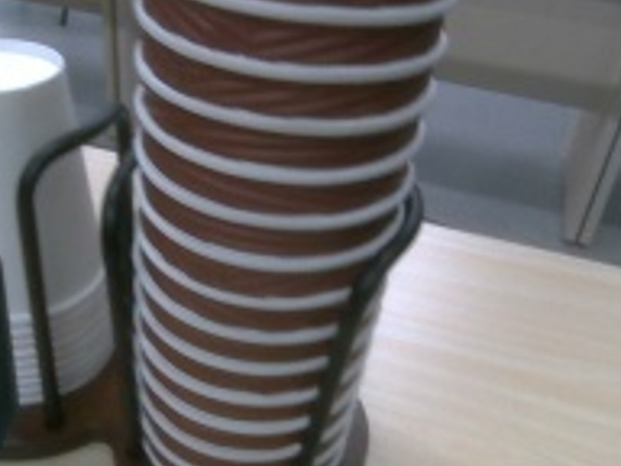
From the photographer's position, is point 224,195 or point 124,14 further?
point 124,14

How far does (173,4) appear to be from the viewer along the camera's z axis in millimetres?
168

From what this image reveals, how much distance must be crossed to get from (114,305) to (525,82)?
1451 mm

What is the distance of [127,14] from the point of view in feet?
5.17

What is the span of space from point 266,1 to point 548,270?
32.7 cm

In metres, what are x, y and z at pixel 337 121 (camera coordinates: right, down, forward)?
(0.007, -0.027, 0.173)

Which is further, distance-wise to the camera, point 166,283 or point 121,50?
point 121,50

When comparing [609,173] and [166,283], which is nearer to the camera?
[166,283]

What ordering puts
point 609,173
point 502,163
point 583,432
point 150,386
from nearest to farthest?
point 150,386 → point 583,432 → point 609,173 → point 502,163

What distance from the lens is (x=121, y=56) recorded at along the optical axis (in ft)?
5.33

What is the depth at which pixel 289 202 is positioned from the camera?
7.30 inches

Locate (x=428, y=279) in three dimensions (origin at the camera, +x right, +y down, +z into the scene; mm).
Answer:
(68, 27, 412)

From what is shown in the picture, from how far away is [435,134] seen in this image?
6.918 ft

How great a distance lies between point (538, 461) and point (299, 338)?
15.3 cm

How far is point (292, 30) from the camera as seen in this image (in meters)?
0.16

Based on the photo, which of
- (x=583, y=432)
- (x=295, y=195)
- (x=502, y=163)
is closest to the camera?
(x=295, y=195)

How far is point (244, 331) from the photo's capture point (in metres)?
0.21

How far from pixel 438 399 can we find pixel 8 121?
222 mm

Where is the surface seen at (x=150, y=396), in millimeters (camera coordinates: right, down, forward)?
(-58, 59, 251)

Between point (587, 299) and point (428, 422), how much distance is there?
14.8 cm

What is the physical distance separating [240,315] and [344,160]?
5.7 centimetres

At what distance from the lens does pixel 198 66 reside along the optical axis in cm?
17.0

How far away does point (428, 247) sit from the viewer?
1.443ft
